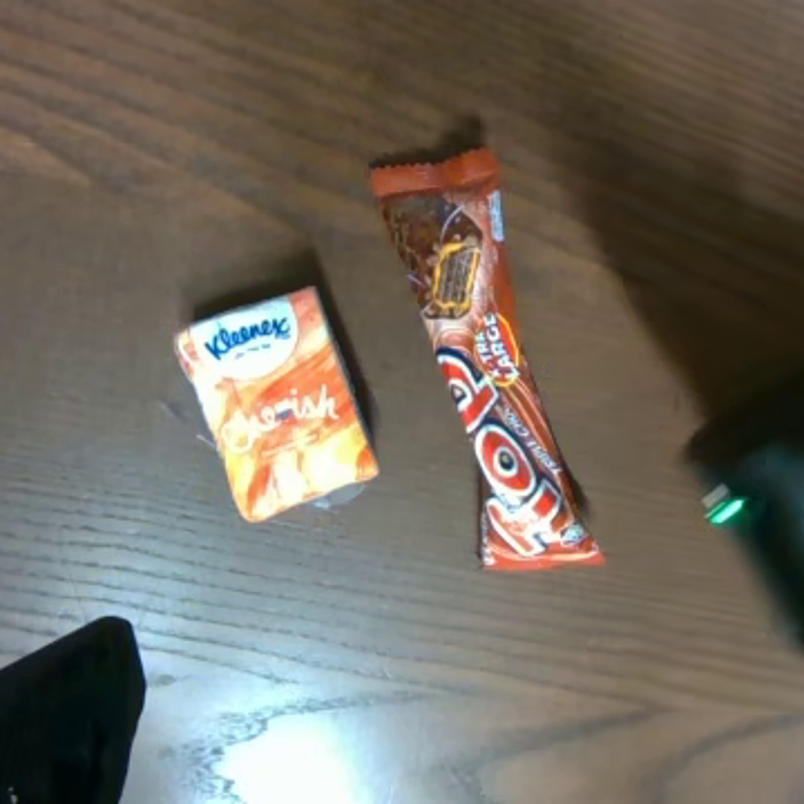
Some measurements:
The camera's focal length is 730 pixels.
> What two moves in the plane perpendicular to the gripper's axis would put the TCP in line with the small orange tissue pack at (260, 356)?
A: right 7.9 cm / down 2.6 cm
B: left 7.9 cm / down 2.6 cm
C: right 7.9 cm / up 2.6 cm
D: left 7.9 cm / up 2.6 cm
B
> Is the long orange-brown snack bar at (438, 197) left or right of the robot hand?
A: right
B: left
B
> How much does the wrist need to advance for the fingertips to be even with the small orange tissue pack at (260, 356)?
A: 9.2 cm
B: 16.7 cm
B
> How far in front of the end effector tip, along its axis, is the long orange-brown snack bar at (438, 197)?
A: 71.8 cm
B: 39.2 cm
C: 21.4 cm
C
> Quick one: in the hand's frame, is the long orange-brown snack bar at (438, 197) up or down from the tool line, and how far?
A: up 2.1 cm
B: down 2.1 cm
A
